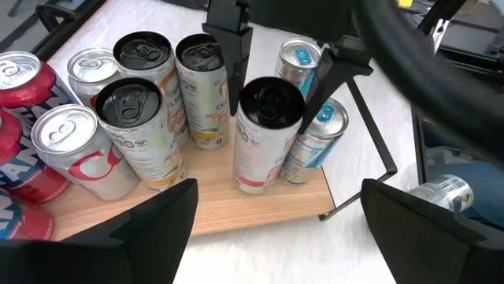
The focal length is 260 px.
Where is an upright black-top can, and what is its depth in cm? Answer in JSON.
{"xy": [268, 135], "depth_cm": 20.8}
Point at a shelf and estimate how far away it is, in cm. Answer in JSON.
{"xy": [235, 209], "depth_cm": 33.3}
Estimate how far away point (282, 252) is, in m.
0.353
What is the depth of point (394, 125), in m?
0.489
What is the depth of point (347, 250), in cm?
36.2
